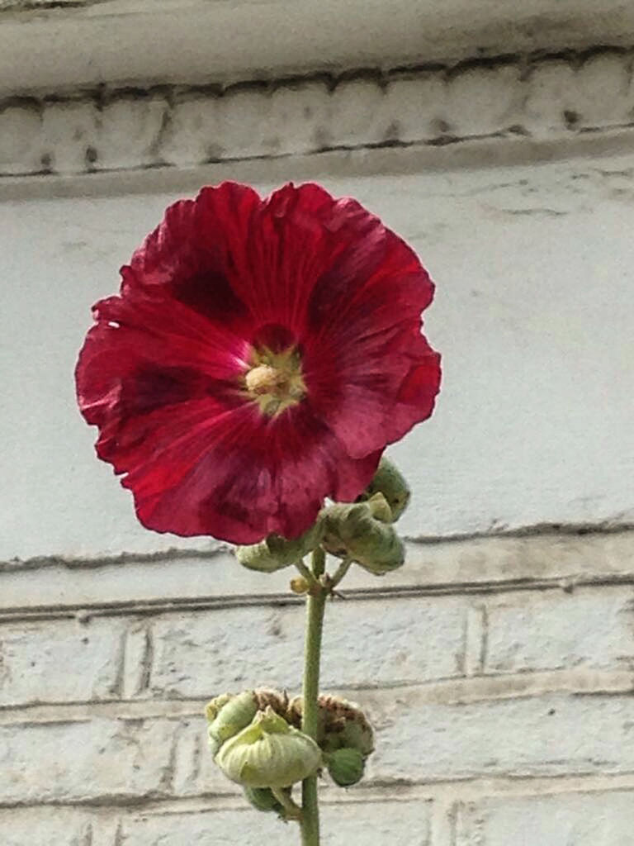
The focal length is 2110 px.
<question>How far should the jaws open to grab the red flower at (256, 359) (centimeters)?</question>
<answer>10.5 cm</answer>
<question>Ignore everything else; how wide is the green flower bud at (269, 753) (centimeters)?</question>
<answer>2.8 cm</answer>
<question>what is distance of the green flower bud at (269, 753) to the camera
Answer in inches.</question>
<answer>22.3 in</answer>
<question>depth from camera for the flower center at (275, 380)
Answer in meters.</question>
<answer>0.603 m</answer>
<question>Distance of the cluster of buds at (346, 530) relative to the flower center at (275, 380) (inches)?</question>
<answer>1.9 in</answer>
